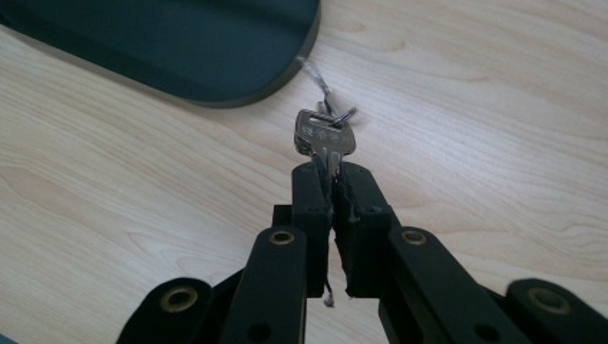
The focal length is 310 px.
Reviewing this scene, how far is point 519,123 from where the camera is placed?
22.6 centimetres

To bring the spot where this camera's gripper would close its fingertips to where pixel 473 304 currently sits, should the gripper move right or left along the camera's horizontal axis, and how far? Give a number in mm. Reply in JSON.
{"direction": "right", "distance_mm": 20}

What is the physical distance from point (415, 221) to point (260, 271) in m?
0.195

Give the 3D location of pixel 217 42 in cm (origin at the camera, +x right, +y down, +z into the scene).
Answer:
(-6.6, -10.0, 23.9)

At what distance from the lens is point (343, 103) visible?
0.235m

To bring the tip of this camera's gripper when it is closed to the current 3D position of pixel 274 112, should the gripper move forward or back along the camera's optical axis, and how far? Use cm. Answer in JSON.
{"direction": "forward", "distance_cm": 12.7}

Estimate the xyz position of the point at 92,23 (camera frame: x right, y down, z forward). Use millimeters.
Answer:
(-170, -119, 249)

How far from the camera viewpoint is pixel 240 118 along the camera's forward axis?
0.242 metres

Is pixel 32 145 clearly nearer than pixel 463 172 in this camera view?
No

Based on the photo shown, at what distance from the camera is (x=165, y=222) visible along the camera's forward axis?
248mm

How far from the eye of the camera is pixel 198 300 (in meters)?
0.056

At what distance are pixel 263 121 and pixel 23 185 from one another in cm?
20.8

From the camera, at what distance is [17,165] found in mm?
257

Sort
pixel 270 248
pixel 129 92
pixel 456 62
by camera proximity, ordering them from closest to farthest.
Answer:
1. pixel 270 248
2. pixel 456 62
3. pixel 129 92

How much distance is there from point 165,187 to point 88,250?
3.33 inches

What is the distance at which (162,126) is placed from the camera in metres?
0.247

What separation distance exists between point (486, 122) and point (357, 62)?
0.343 feet

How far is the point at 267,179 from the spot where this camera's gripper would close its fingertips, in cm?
13.3

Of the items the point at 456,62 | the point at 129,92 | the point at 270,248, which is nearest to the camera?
the point at 270,248

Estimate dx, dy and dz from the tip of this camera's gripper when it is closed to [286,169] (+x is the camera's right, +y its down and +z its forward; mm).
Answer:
(-22, -8, 127)

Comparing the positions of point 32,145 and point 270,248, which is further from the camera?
point 32,145

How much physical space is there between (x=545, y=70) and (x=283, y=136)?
197 millimetres

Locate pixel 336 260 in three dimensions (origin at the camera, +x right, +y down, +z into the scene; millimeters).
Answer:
(25, 68, 238)

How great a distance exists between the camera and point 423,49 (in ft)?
0.755

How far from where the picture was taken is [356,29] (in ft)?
0.767

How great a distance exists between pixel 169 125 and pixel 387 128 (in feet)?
0.556
